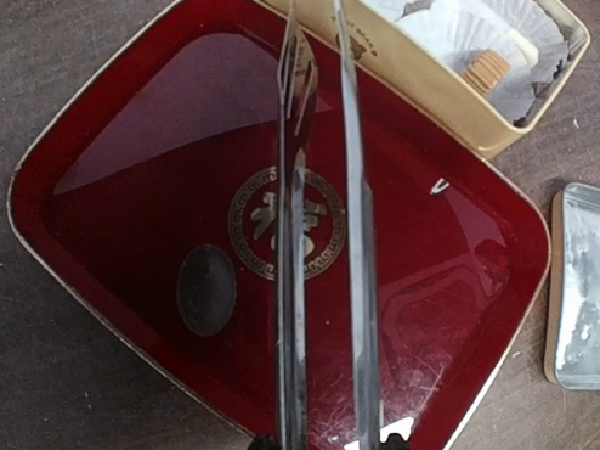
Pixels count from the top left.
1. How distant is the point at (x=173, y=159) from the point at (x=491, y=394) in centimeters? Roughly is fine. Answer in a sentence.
They're about 20 cm apart.
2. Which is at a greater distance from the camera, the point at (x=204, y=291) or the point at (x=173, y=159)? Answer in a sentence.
The point at (x=173, y=159), it's more distant.
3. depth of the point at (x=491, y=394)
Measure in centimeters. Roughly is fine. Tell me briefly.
18 cm from the camera.
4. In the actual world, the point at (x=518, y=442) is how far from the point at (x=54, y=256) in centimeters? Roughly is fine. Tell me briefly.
Close to 25 cm.
